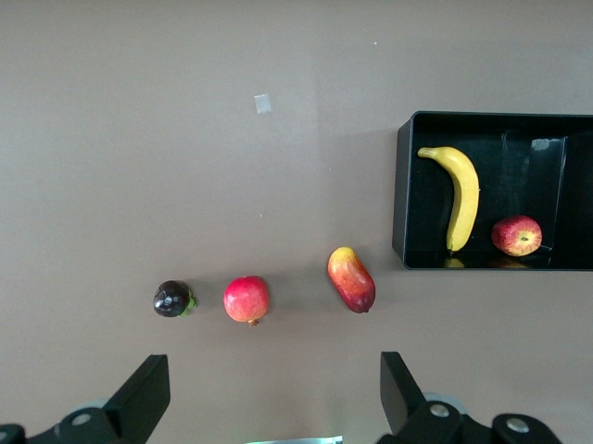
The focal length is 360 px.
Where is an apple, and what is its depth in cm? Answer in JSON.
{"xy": [515, 233], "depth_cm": 59.1}
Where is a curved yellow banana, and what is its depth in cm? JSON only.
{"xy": [449, 157], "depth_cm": 59.5}
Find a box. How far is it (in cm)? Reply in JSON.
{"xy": [532, 159], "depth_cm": 63.3}
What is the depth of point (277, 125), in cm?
61.6
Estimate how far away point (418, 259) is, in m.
0.596
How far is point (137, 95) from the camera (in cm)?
60.4
